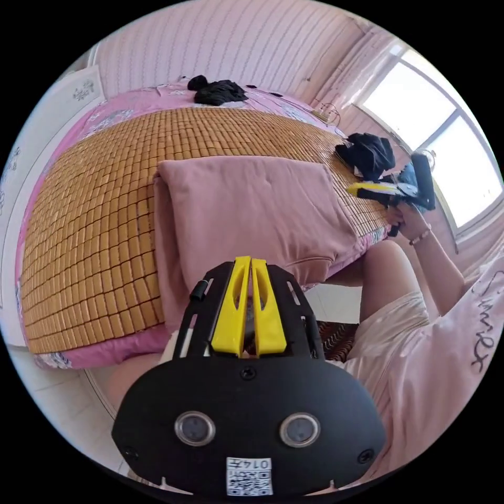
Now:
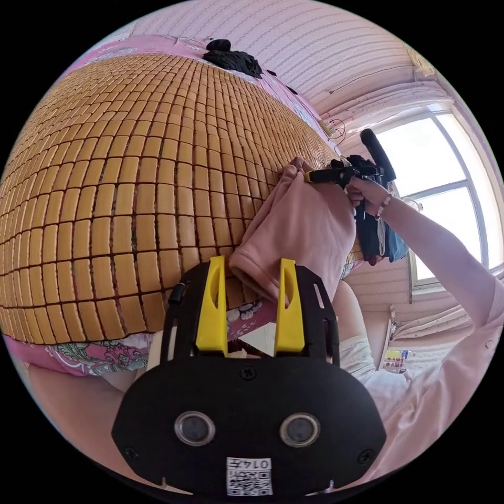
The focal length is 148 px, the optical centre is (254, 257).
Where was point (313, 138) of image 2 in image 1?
[312, 133]
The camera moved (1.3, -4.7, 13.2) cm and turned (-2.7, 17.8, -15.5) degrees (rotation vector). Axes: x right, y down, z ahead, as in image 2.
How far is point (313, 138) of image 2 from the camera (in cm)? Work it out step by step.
Same point in image 1: (312, 133)
Lens distortion: too large to triangulate
Estimated depth ≈ 58.2 cm
